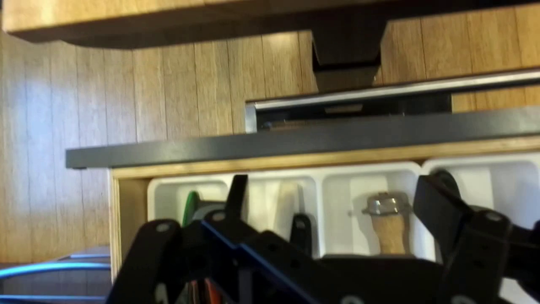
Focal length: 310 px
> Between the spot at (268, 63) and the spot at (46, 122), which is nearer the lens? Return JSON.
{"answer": "spot at (268, 63)"}
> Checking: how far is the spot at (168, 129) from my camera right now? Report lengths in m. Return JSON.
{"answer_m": 1.34}
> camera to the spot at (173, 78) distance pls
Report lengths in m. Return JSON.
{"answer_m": 1.34}
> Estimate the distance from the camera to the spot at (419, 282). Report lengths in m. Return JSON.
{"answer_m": 0.09}
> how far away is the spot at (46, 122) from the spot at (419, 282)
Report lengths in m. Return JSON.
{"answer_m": 1.81}
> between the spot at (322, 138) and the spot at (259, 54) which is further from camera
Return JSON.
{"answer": "spot at (259, 54)"}
